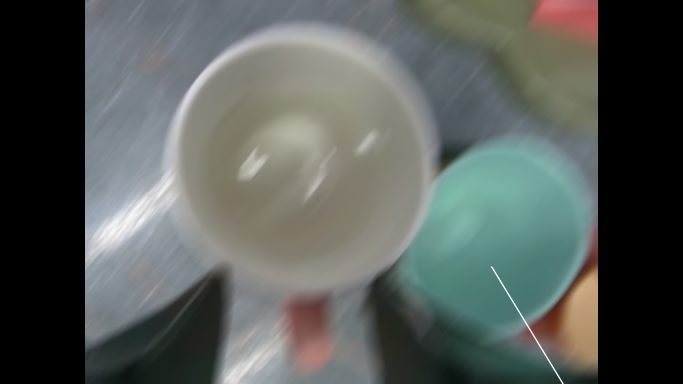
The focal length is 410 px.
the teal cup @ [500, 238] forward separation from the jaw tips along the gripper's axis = 0.062 m.
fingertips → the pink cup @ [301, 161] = 0.047 m.
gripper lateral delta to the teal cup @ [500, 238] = 0.116 m right.
